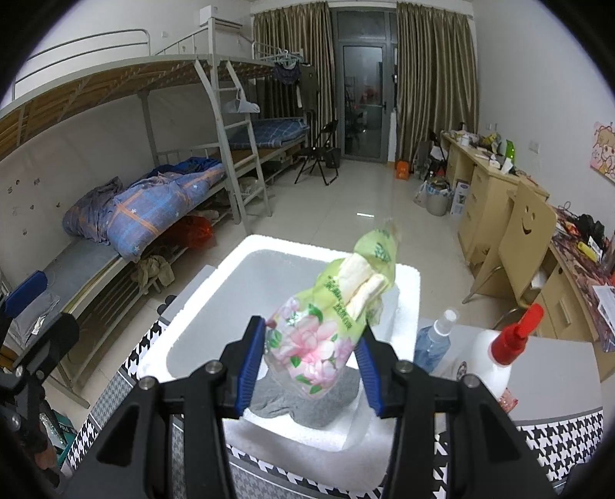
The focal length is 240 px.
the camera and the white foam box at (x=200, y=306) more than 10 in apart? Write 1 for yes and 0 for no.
0
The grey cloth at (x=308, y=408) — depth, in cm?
Roughly 22.0 cm from the viewpoint.
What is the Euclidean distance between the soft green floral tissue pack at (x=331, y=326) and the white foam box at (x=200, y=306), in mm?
116 mm
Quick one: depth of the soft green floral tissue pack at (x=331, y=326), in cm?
It's about 10.9 cm away.
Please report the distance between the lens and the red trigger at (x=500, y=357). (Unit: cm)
Somewhere near 12.6 cm.
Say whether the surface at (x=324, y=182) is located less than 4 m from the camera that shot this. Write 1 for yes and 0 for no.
1
